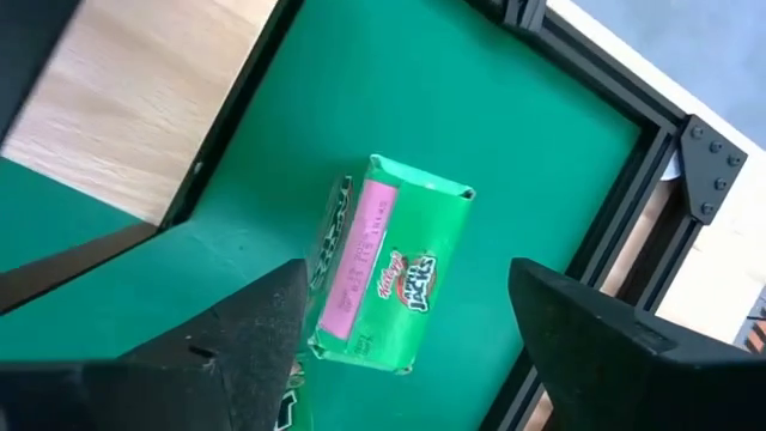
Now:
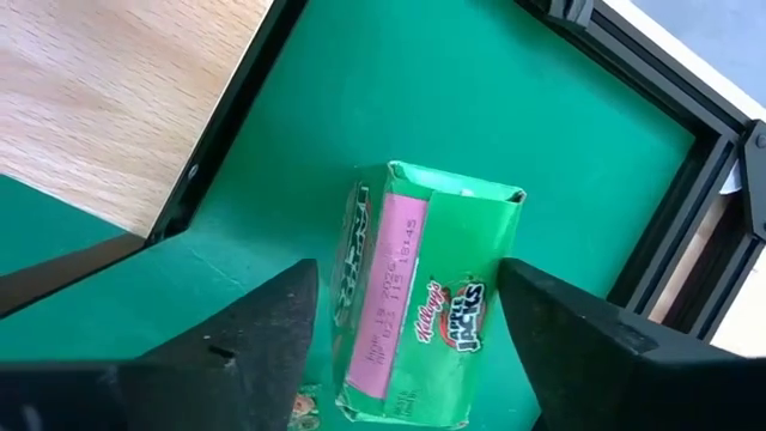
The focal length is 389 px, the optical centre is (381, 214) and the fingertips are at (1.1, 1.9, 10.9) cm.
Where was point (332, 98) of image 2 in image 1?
[318, 101]
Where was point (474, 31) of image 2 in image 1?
[441, 37]
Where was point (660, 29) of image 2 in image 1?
[608, 33]
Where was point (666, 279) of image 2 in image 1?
[614, 256]
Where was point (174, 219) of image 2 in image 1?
[180, 209]
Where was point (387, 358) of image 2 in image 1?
[353, 307]
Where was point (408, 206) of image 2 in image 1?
[382, 191]
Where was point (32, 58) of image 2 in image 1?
[62, 74]
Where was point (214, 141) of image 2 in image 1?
[216, 141]
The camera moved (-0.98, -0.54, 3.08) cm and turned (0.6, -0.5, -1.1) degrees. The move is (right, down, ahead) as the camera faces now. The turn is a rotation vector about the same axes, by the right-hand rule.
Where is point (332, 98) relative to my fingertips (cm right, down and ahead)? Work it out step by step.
Match in image 1: (318, 101)
Lens distortion: small
Corrected for the turn = (318, 101) rotated by (-0.6, 0.5, 1.1) degrees = (324, 104)
Disparity in x = 324 - 332 = -8 px, too small to triangulate
Estimated depth ~ 20.9 cm
Right of the camera = (x - centre x) * depth / focal length = (332 - 381) * 20.9 / 389 = -2.6 cm
Down from the camera = (y - centre y) * depth / focal length = (98 - 214) * 20.9 / 389 = -6.2 cm
From the fingertips = (right, down, depth) - fingertips = (-2.6, -6.2, 20.9) - (1.1, 1.9, 10.9) = (-3.7, -8.1, 10.0) cm
If I closed now, would that point be between the fingertips? no
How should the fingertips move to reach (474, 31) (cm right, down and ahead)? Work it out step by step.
Match in image 1: (441, 37)
Lens distortion: small
Corrected for the turn = (441, 37) rotated by (-0.6, 0.5, 1.1) degrees = (448, 43)
Disparity in x = 448 - 474 = -26 px
Pixels from centre = 448 - 381 = 67 px
Depth = (focal length * move right - pixels from centre * move ahead) / disparity = (389 * (-0.98) - 67 * 3.08) / (-26) = (-381.22 - 206.36) / (-26) = -587.58 / (-26) = 22.6 cm
Right of the camera = (x - centre x) * depth / focal length = (474 - 381) * 22.6 / 389 = 5.4 cm
Down from the camera = (y - centre y) * depth / focal length = (31 - 214) * 22.6 / 389 = -10.6 cm
From the fingertips = (right, down, depth) - fingertips = (5.4, -10.6, 22.6) - (1.1, 1.9, 10.9) = (4.3, -12.5, 11.7) cm
If I closed now, would that point be between the fingertips? no
